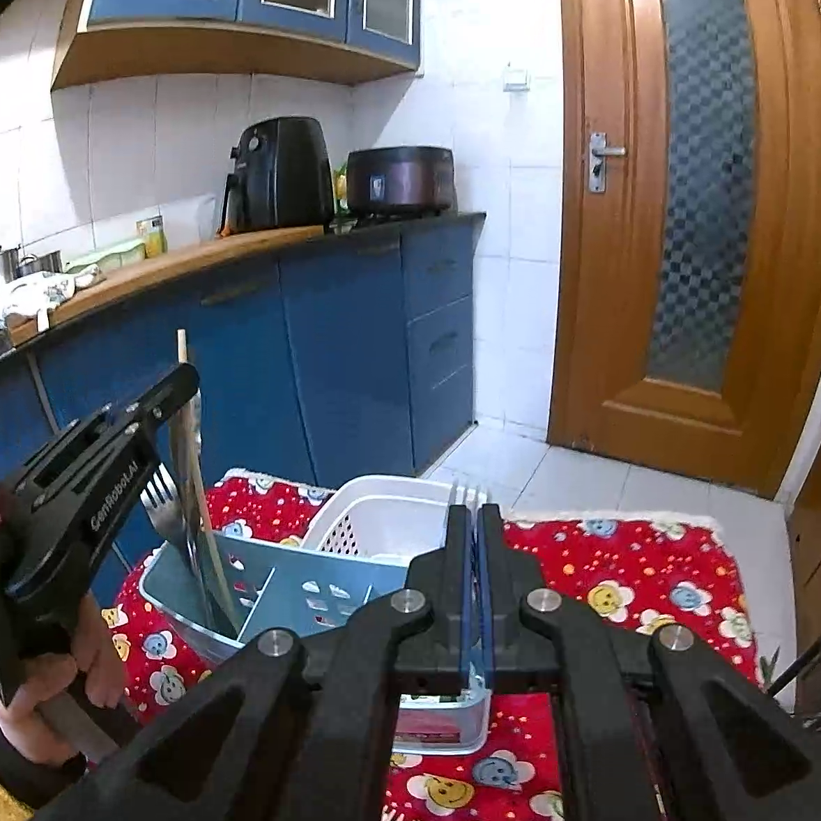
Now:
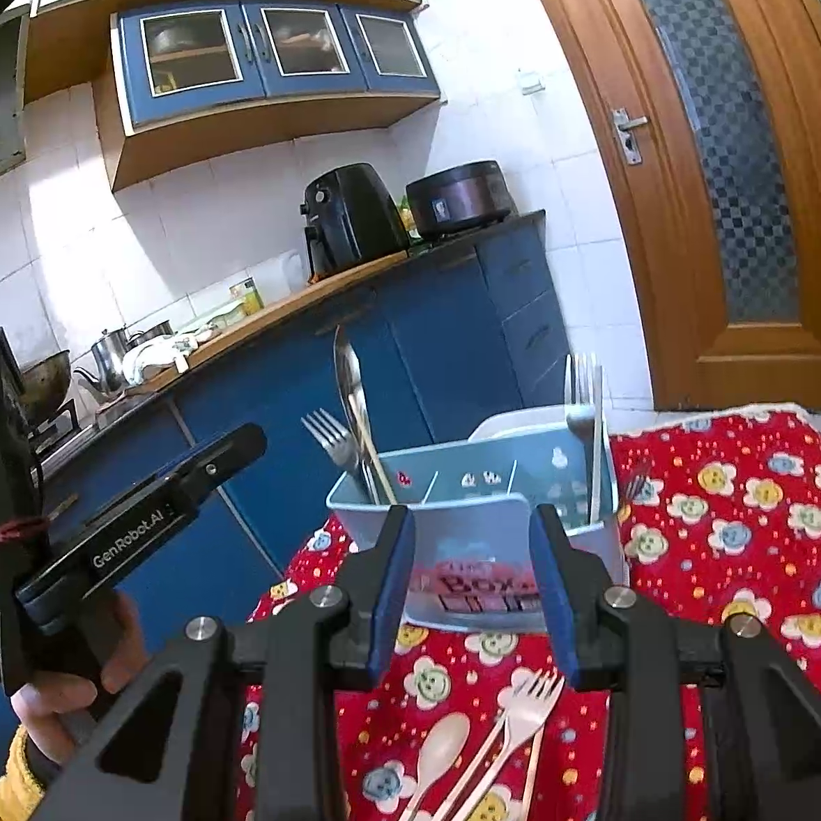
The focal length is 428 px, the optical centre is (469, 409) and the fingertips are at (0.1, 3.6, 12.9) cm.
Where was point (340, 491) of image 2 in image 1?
[158, 567]
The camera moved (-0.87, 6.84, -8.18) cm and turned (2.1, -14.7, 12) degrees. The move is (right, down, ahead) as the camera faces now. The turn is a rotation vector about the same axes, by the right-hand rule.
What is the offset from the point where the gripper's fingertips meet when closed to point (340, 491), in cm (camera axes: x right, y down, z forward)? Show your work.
In image 1: (158, 567)
Lens distortion: too large to triangulate
Depth ~ 30.2 cm
Right of the camera ~ -9.5 cm
Down from the camera ~ 6.1 cm
From the fingertips = (right, down, depth) - fingertips = (-9.5, 6.1, 30.2) - (0.1, 3.6, 12.9) = (-9.6, 2.5, 17.3) cm
Between the fingers? no
